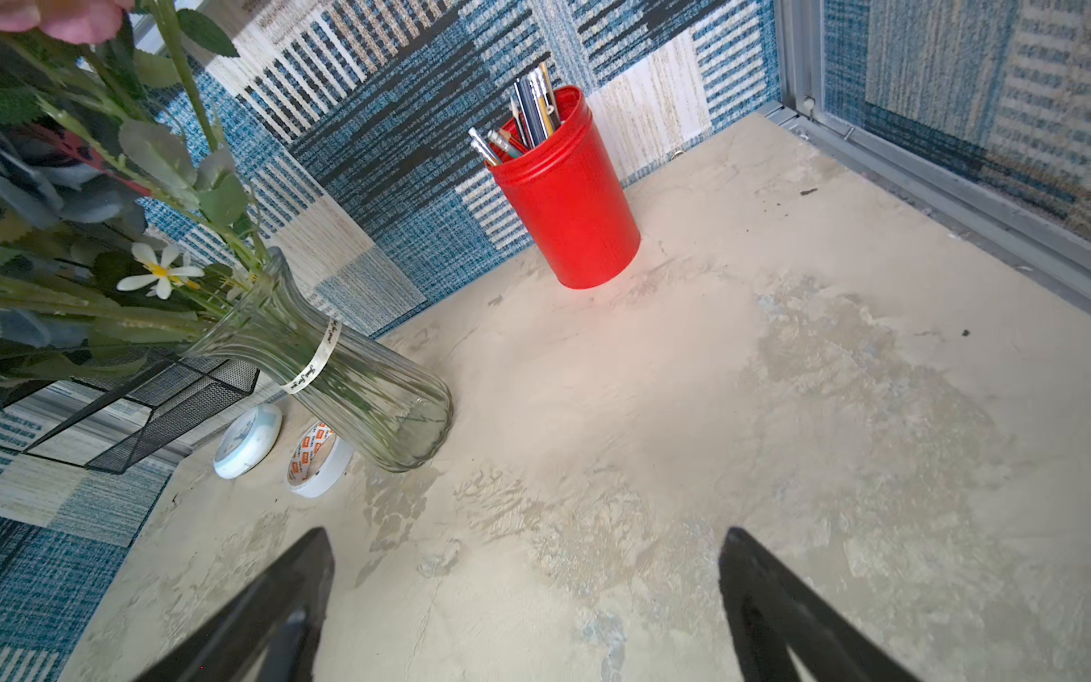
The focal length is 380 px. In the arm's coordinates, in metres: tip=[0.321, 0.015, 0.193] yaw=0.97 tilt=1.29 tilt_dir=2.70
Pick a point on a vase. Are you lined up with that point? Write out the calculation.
Vase: at (373, 394)
Where the gripper would land, going straight down: (704, 660)
Gap right in the image ≈ -0.211 m
Gap up in the image ≈ 0.173 m
Image right, in the arm's axes = (cos(yaw), sin(yaw)) = (cos(0.97), sin(0.97)) = (0.565, 0.825)
Image up, in the arm's axes = (-sin(yaw), cos(yaw)) = (-0.825, 0.565)
Move = gap right * image right + gap up * image up = -0.211 * (0.565, 0.825) + 0.173 * (-0.825, 0.565) = (-0.262, -0.076) m
New position = tip + move = (0.321, 0.015) + (-0.262, -0.076) = (0.059, -0.061) m
Length of the move = sqrt((-0.262)^2 + (-0.076)^2) = 0.273 m
Lined up (within 0.02 m)? 0.273 >= 0.02, so no
